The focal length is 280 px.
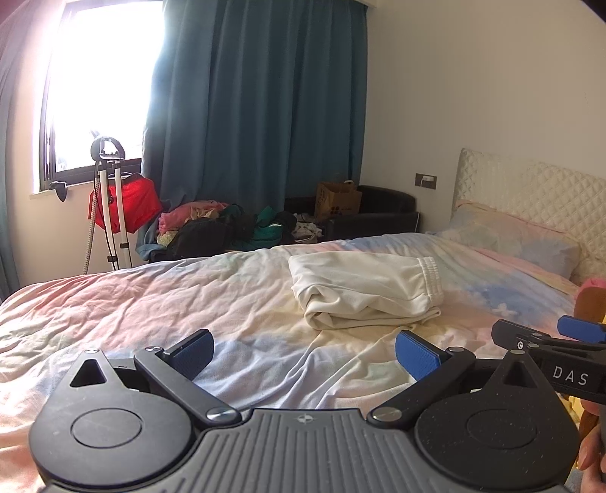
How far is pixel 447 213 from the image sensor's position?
1.517 m

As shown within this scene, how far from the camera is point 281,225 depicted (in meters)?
1.390

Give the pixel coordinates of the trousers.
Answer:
[363,291]

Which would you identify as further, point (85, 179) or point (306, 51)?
point (306, 51)

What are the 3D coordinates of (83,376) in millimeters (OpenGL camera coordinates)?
(-77, -38, -68)

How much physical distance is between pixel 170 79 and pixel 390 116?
1484 mm

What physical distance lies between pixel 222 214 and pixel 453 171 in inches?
52.91

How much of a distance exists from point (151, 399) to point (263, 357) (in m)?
0.387

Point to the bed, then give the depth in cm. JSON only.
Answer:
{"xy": [113, 303], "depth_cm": 52.3}

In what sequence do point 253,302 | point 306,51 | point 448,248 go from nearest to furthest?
point 253,302 → point 448,248 → point 306,51

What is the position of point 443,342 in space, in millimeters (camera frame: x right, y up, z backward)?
(268, -152, -491)

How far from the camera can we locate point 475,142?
124.8 centimetres

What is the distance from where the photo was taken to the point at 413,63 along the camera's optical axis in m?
1.448

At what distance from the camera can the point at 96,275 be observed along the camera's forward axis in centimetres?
59.6

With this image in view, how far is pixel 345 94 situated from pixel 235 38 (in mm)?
920

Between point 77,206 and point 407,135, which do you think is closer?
point 77,206

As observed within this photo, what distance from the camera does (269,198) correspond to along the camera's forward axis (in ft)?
6.014

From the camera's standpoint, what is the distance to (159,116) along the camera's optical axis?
131.1cm

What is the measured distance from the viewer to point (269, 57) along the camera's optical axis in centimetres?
147.6
